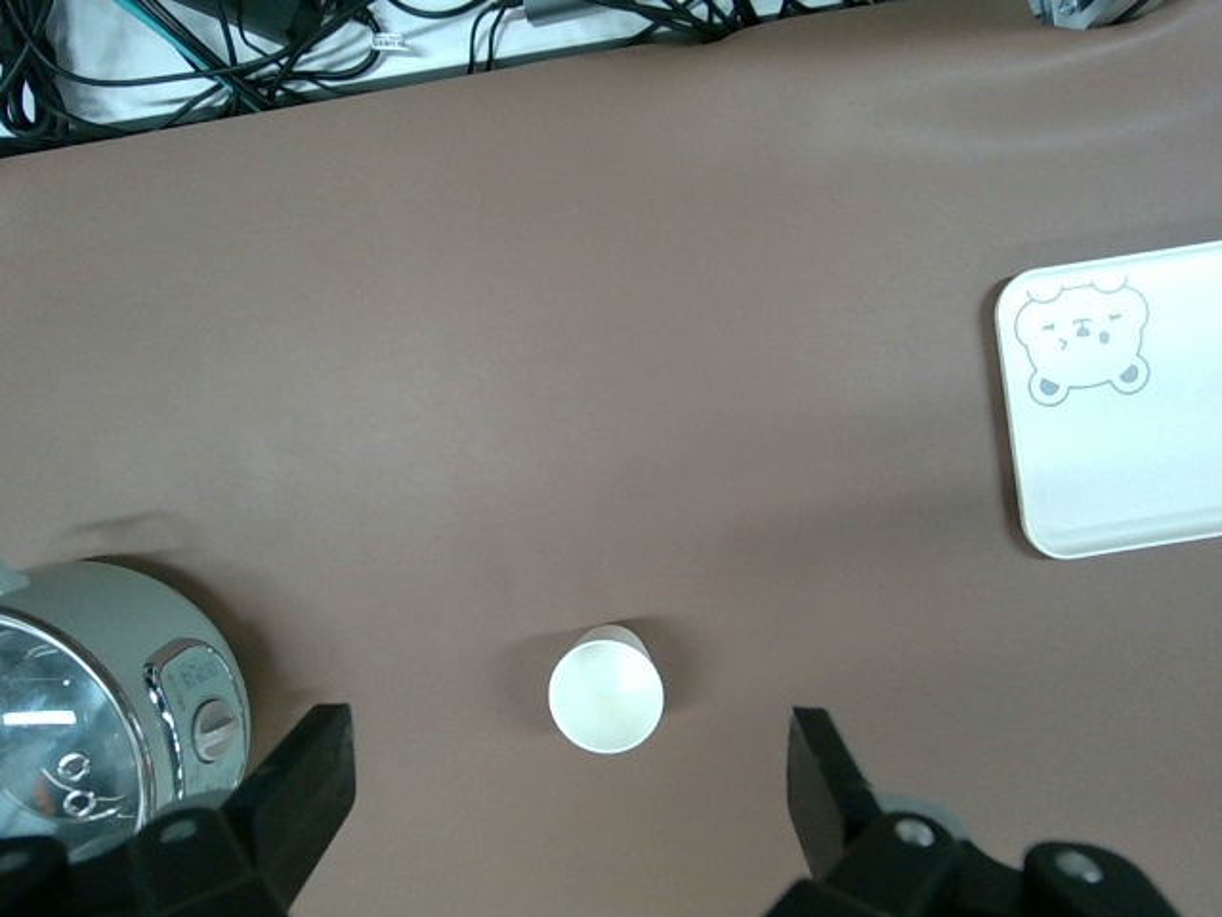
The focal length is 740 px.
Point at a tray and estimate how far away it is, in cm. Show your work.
Location: (1110, 344)
Opposite edges: (1104, 259), (1143, 545)
Apparent span = sqrt((1143 - 1104)^2 + (545 - 259)^2) = 289 px
Real span ≈ 22.1 cm
Depth = focal length * real span / apparent span = 740 * 22.1 / 289 = 56.6 cm
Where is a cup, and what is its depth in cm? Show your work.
Location: (604, 692)
Opposite edges: (567, 652), (649, 735)
Apparent span = sqrt((649 - 567)^2 + (735 - 652)^2) = 117 px
Real span ≈ 7.8 cm
Depth = focal length * real span / apparent span = 740 * 7.8 / 117 = 49.3 cm
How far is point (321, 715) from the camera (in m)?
0.143
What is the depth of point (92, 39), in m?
0.562
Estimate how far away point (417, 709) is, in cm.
57.9
